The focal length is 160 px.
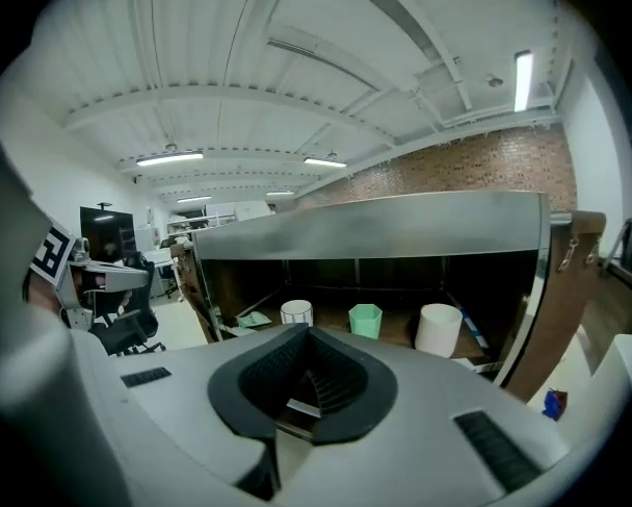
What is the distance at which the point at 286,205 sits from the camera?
20.883ft

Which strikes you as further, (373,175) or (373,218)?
(373,175)

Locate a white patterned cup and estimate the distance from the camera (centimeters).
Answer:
[295,312], 35.5 centimeters

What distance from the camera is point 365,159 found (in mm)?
3761

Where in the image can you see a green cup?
[366, 320]

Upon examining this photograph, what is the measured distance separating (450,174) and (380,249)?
369.3 cm

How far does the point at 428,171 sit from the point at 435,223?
3765 mm

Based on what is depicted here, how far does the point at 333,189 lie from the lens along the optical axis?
16.483ft

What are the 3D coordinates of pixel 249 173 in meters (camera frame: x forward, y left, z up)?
(4.259, 2.013, 2.447)

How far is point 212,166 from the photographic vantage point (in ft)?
10.594

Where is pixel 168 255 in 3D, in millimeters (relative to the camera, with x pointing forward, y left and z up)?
(2390, 2872, -66)

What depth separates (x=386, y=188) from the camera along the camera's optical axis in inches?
140.79

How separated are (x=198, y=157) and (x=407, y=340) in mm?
3287

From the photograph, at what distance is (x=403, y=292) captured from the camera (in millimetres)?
572

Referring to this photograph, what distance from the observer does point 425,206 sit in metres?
0.168

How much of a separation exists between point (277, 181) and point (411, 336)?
5.732m

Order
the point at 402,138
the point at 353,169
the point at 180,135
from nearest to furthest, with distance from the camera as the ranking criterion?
the point at 180,135, the point at 402,138, the point at 353,169

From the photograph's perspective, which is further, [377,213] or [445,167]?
[445,167]

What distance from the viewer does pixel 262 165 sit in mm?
3884

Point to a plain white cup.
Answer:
[438, 330]
